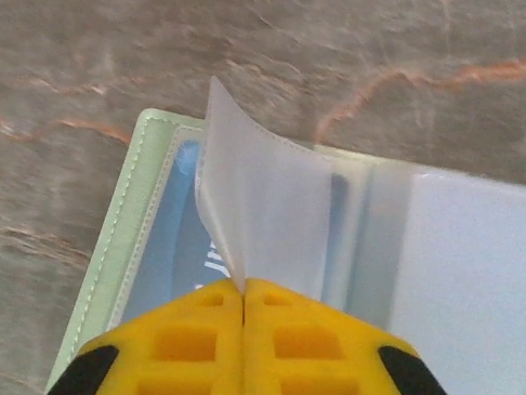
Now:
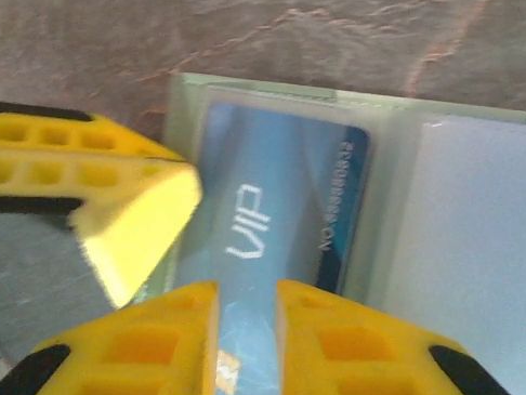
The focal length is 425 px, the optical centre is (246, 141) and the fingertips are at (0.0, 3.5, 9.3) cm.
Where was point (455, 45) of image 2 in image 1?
[352, 111]
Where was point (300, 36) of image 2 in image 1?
[233, 82]
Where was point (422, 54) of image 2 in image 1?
[329, 113]
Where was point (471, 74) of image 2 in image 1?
[362, 132]
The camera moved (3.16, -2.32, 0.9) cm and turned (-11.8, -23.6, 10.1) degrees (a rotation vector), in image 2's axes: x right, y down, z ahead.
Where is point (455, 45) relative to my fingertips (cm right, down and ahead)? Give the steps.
In image 1: (352, 111)
Lens distortion: small
With the camera's turn undone = (352, 111) rotated by (11.8, 23.6, -10.1) degrees = (566, -40)
Parallax in x = 566 - 455 = 111 px
Pixels from centre = 566 - 246 = 320 px
Depth = (focal length * move right - pixels from centre * move ahead) / parallax = (425 * 3.16 - 320 * 0.9) / 111 = (1343 - 288) / 111 = 1055 / 111 = 9.5 cm
Right of the camera = (x - centre x) * depth / focal length = (455 - 246) * 9.5 / 425 = 4.7 cm
Down from the camera = (y - centre y) * depth / focal length = (45 - 141) * 9.5 / 425 = -2.1 cm
Offset = (right, down, depth) - fingertips = (4.7, -2.1, 9.5) - (0.0, 3.5, 9.3) = (4.7, -5.6, 0.2) cm
Between the fingers? no
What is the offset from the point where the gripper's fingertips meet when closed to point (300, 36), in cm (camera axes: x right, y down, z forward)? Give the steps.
In image 1: (233, 82)
Lens distortion: small
With the camera's turn undone = (233, 82) rotated by (11.8, 23.6, -10.1) degrees = (400, -33)
Parallax in x = 400 - 300 = 100 px
Pixels from centre = 400 - 246 = 154 px
Depth = (focal length * move right - pixels from centre * move ahead) / parallax = (425 * 3.16 - 154 * 0.9) / 100 = (1343 - 138.6) / 100 = 1204.4 / 100 = 12.0 cm
Right of the camera = (x - centre x) * depth / focal length = (300 - 246) * 12.0 / 425 = 1.5 cm
Down from the camera = (y - centre y) * depth / focal length = (36 - 141) * 12.0 / 425 = -3.0 cm
Offset = (right, down, depth) - fingertips = (1.5, -3.0, 12.0) - (0.0, 3.5, 9.3) = (1.5, -6.5, 2.7) cm
Between the fingers? no
